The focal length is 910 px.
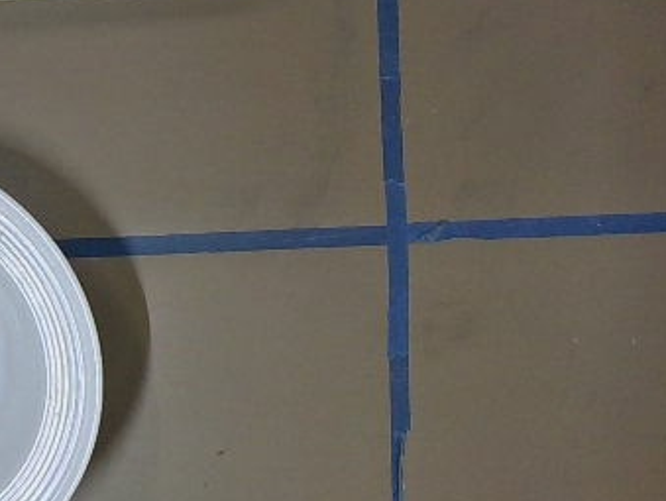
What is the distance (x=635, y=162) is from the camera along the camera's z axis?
1.487 ft

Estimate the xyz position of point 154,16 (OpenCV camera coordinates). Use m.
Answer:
(-0.086, -0.113, 0.439)

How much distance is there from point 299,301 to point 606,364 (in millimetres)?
158

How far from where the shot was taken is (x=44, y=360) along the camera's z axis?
0.437 meters

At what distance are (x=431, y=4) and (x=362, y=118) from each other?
6.3 cm

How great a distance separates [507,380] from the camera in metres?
0.467

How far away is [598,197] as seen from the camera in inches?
17.92

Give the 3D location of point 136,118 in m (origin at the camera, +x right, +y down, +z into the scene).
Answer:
(-0.096, -0.065, 0.446)

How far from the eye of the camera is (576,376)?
46.8 centimetres

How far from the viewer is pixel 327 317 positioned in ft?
1.513

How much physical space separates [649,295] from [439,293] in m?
0.105

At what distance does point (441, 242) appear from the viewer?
0.457 metres

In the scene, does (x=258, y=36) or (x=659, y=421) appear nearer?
(x=258, y=36)

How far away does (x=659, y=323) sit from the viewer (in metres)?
0.464

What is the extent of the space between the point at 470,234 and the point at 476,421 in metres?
0.096

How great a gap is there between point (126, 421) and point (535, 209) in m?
0.233

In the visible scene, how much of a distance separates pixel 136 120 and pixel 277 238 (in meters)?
0.090

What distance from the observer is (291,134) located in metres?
0.448

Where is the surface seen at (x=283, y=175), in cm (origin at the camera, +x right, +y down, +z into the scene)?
(-2.4, -3.7, 45.1)
